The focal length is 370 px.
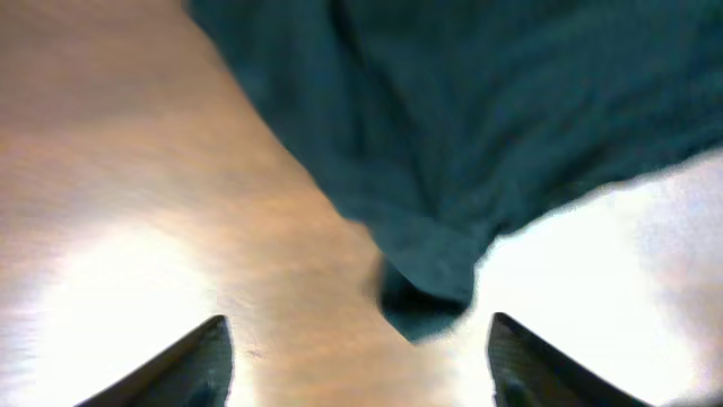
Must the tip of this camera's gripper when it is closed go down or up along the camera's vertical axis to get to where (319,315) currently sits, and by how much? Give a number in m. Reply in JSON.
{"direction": "down", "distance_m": 0.036}

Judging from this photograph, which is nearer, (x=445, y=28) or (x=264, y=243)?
(x=445, y=28)

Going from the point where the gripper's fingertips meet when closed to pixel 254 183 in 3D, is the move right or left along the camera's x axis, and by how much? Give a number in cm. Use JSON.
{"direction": "left", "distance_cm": 5.5}

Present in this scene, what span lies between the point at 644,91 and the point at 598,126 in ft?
0.092

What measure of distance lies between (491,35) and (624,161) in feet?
0.363

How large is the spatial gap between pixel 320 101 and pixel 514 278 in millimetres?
163

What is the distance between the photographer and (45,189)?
0.584 feet

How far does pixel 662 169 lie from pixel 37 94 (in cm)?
32.6

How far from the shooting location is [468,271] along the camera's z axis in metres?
0.227

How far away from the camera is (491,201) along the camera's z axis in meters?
0.209

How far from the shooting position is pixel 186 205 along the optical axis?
0.621ft

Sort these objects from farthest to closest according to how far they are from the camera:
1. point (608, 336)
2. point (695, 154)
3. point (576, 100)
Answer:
point (608, 336) > point (695, 154) > point (576, 100)

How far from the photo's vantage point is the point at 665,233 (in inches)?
9.18

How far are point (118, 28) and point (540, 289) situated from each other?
0.889 feet

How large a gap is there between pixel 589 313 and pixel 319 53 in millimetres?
246

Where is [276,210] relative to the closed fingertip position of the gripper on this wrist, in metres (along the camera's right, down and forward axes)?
(-0.045, -0.030, 0.101)

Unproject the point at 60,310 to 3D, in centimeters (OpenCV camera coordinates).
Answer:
(-17.2, 6.0, 20.6)

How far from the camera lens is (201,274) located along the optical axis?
207 mm

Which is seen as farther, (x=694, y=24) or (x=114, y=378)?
(x=114, y=378)

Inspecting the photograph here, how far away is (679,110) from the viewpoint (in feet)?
0.652

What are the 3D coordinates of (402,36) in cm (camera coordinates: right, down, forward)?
(1.8, -7.7, 16.8)

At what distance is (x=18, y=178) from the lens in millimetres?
175

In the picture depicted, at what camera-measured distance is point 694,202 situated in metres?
0.226

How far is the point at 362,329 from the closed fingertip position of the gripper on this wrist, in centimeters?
14.9

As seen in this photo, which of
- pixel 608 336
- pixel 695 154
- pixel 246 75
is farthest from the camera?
pixel 608 336

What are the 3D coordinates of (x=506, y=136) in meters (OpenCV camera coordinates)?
(0.076, -0.036, 0.194)

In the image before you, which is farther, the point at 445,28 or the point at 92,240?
the point at 92,240
